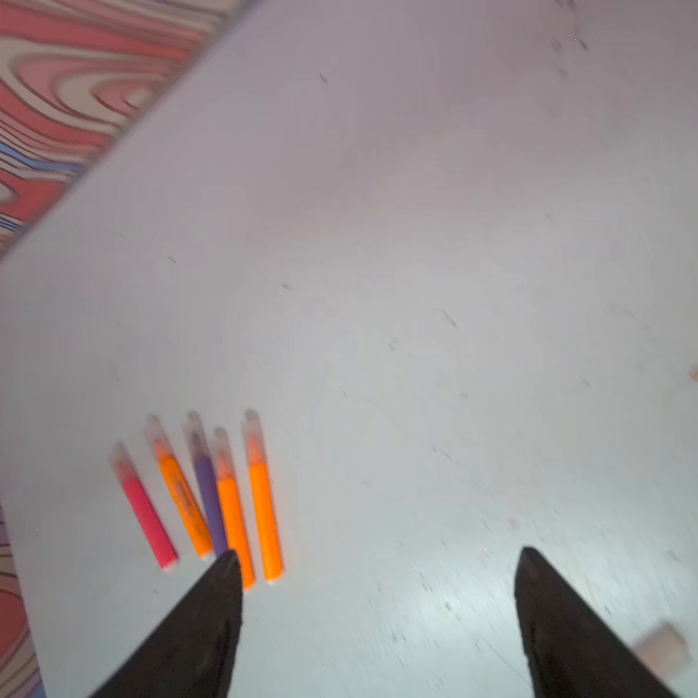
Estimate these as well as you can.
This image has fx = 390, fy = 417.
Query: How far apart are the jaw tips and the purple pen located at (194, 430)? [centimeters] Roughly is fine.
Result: around 34 cm
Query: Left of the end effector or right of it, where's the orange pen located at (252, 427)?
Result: left
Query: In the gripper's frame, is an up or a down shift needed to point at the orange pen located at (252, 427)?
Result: down
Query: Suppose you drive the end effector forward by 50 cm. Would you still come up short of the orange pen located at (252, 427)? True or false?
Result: false
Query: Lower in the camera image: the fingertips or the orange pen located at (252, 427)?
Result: the fingertips
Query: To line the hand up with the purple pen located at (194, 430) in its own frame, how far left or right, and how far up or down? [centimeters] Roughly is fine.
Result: left: 17 cm / down: 15 cm
